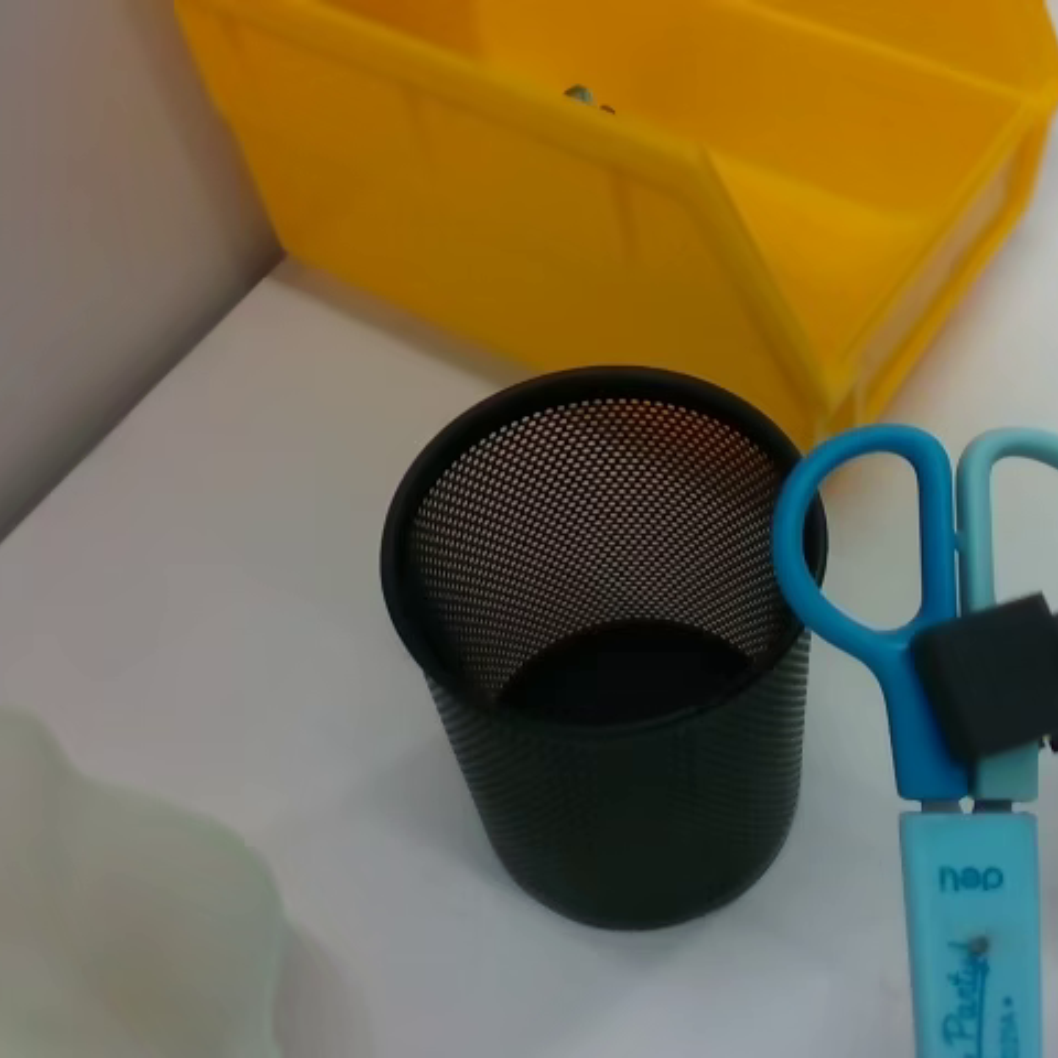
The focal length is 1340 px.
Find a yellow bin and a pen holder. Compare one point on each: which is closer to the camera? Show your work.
Yellow bin: pixel (796, 177), depth ≈ 43.9 cm
Pen holder: pixel (591, 616), depth ≈ 33.8 cm
Compare the depths: 33.8 < 43.9
Closer: pen holder
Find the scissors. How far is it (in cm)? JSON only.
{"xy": [968, 860], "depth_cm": 19.6}
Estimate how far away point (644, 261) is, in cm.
32.3
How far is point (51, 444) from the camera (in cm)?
39.8
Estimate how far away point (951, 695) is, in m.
0.194
